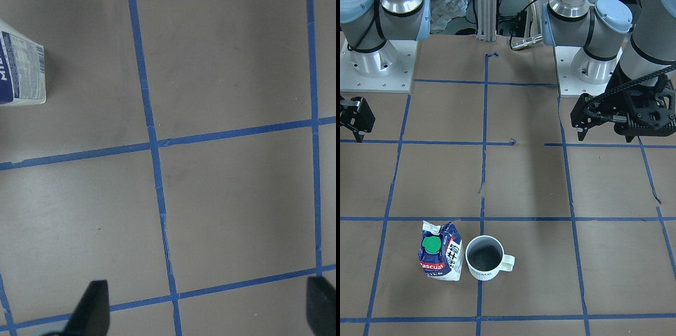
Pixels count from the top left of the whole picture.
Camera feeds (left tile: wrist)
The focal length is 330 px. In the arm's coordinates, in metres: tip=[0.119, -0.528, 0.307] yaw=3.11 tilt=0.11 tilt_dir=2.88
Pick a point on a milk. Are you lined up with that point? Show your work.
Milk: pixel (3, 68)
Where the gripper would land: (166, 179)
Gap right in the picture ≈ -0.155 m
Gap up in the picture ≈ 0.132 m
Picture right, in the arm's axes = (cos(yaw), sin(yaw)) = (cos(3.11), sin(3.11)) = (-1.000, 0.032)
Picture up, in the arm's axes = (-sin(yaw), cos(yaw)) = (-0.032, -1.000)
Move = gap right * picture right + gap up * picture up = -0.155 * (-1.000, 0.032) + 0.132 * (-0.032, -1.000) = (0.151, -0.137) m
New position = tip + move = (0.119, -0.528) + (0.151, -0.137) = (0.270, -0.665) m
Distance to move = sqrt(0.151^2 + (-0.137)^2) = 0.204 m
Lined up (within 0.02 m)? 0.204 >= 0.02, so no
